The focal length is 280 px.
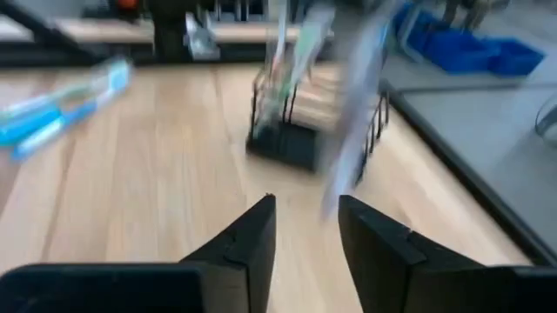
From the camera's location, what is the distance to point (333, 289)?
266mm

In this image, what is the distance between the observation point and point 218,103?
1.442 ft

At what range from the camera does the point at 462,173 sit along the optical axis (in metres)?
0.39

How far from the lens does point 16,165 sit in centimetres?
31.0

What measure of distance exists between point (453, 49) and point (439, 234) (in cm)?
279.7

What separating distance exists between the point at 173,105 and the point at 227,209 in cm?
20.4

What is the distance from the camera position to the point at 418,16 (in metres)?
2.77

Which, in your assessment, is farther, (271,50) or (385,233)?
(271,50)

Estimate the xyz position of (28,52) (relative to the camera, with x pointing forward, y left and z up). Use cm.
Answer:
(43.0, 39.0, 16.3)

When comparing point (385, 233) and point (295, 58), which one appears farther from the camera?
point (295, 58)

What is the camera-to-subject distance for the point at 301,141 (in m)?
0.39

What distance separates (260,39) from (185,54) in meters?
0.16

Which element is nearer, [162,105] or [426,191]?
[426,191]

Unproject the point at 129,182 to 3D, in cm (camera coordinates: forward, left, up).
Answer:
(31.7, 17.1, -2.8)

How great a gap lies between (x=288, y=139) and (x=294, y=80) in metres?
0.11

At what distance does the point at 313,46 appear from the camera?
241 millimetres

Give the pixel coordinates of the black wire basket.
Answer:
[296, 130]

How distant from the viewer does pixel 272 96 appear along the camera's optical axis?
1.034ft
